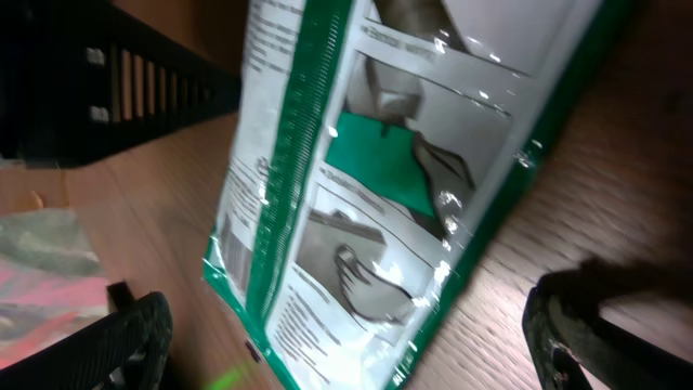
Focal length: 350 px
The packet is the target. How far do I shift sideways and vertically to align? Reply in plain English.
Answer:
18 mm right and 56 mm up to line up with the packet.
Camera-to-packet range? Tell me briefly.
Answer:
Depth: 98 mm.
